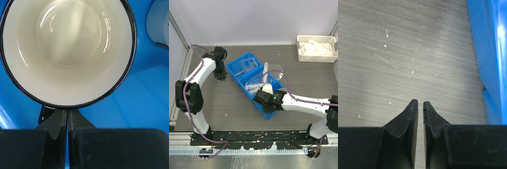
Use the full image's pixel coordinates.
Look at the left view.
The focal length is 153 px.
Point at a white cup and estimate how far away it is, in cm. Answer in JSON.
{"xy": [67, 53], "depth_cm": 12.8}
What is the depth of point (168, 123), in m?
0.142
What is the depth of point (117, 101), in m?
0.168
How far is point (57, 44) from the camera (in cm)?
12.8
